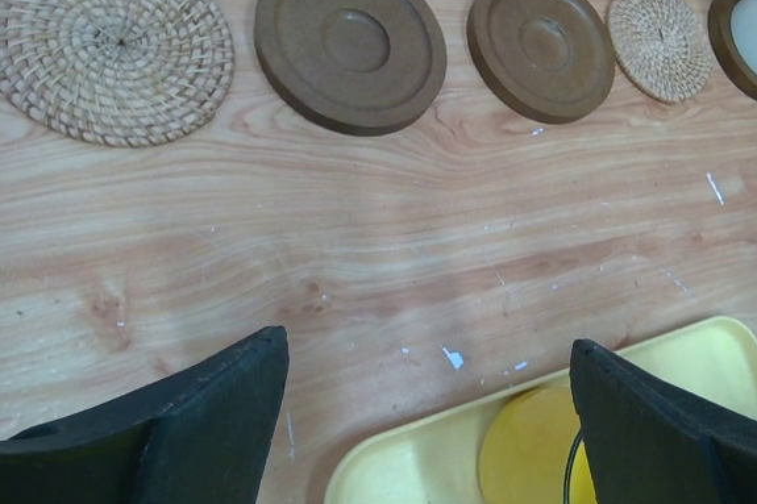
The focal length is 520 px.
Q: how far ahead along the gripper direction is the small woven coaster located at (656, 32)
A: approx. 31.6 centimetres
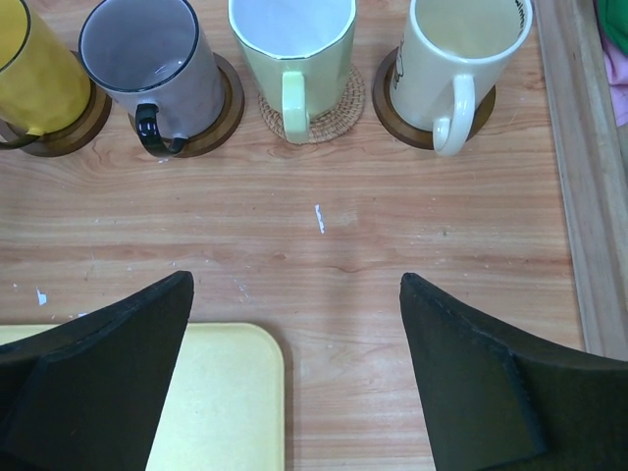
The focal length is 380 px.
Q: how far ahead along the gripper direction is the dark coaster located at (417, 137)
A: approx. 20.0 centimetres
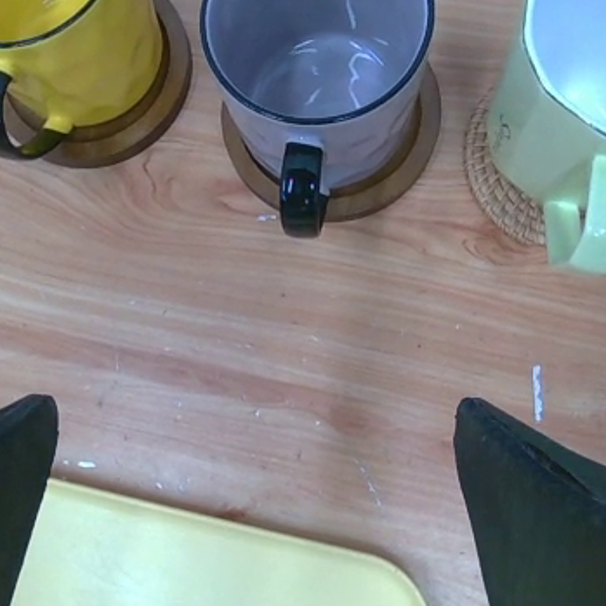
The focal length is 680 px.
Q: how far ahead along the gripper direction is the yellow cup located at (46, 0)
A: approx. 27.0 centimetres
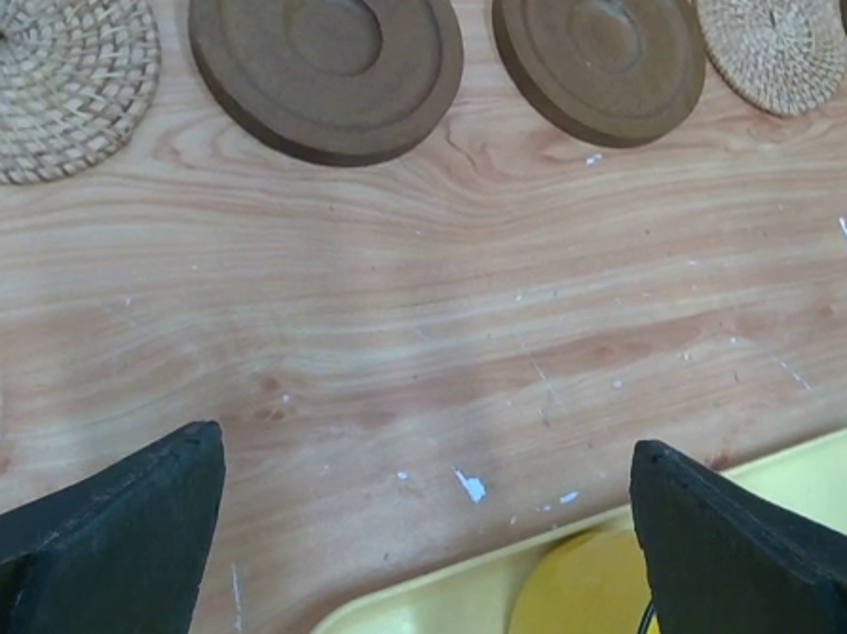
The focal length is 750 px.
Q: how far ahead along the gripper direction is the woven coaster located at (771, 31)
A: approx. 30.2 centimetres
